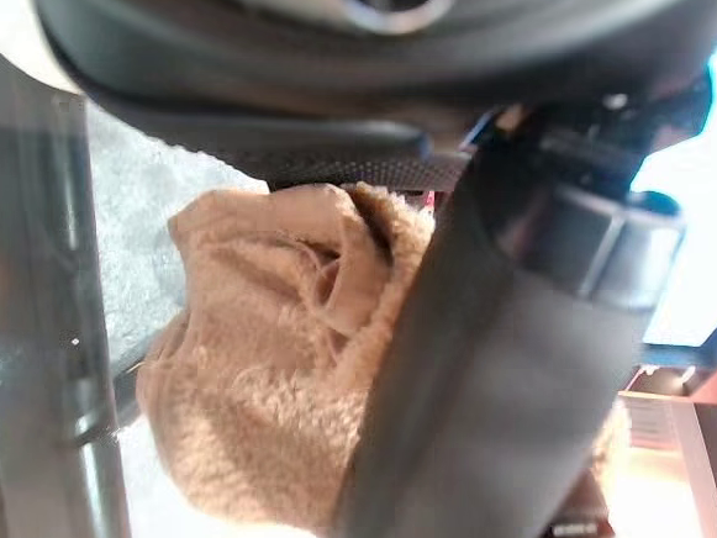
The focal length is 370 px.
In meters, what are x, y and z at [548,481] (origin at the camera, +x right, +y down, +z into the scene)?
(0.033, 0.037, 0.063)

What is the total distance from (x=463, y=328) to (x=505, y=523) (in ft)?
0.117

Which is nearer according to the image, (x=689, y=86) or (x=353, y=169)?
(x=689, y=86)

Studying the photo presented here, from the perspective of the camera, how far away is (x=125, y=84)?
0.214 feet

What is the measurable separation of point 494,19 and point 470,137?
0.062ft

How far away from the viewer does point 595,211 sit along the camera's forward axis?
53 millimetres

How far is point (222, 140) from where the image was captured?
0.074 m

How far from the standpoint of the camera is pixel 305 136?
0.217 feet

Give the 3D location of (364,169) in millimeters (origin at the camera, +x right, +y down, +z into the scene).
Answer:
(1, -22, 83)

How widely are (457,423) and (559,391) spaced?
19 mm

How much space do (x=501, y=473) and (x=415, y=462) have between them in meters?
0.016

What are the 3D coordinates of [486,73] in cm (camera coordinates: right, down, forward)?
(1.7, -2.6, 5.0)

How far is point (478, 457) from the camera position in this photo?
0.064 meters

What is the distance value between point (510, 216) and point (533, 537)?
0.059 m

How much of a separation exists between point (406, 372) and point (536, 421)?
0.082ft

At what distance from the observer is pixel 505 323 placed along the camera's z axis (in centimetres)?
6.3

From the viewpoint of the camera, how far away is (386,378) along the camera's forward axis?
0.079 m

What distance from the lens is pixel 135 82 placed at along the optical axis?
0.211 ft

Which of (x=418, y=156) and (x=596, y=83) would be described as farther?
(x=418, y=156)

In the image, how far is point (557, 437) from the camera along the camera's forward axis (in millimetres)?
61
